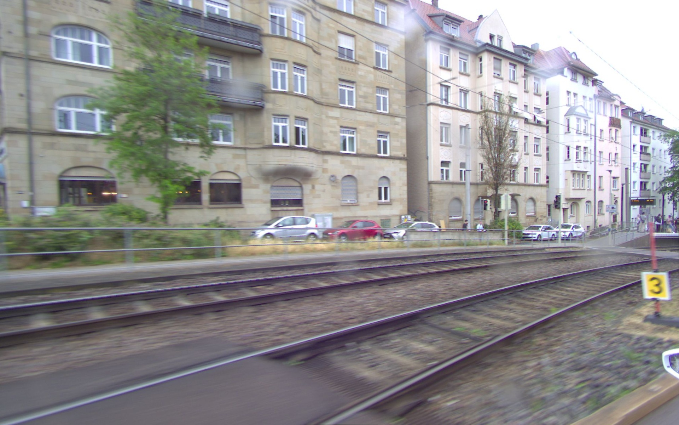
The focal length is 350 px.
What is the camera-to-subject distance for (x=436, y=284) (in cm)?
853

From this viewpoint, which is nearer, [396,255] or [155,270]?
[155,270]

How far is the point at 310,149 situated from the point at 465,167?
44.2ft

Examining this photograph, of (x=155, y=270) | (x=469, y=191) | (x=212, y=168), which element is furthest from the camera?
(x=469, y=191)

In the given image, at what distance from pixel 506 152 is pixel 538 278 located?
2097cm

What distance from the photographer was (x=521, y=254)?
1667 cm

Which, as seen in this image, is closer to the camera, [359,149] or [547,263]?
[547,263]

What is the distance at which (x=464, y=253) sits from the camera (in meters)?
15.0

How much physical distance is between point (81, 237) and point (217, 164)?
12.7 meters

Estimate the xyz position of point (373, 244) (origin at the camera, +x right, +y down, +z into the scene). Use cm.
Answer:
(141, 129, 1574)

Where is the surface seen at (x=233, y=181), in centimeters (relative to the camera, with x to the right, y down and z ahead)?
(-677, -199, 2178)

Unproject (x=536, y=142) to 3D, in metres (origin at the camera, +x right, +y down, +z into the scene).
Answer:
(22.59, -8.13, 40.44)

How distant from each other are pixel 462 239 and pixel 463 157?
52.1 ft

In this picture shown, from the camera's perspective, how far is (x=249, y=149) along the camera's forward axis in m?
22.0

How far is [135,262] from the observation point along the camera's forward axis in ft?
31.1

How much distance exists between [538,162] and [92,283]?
145 ft

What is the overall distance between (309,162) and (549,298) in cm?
1800

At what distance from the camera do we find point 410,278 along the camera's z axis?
922cm

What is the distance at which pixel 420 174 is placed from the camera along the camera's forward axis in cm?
3181

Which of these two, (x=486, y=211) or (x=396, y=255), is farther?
(x=486, y=211)

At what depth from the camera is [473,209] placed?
1355 inches

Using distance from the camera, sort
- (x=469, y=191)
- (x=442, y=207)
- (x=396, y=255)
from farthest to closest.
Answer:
(x=469, y=191), (x=442, y=207), (x=396, y=255)

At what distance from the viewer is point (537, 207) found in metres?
40.3
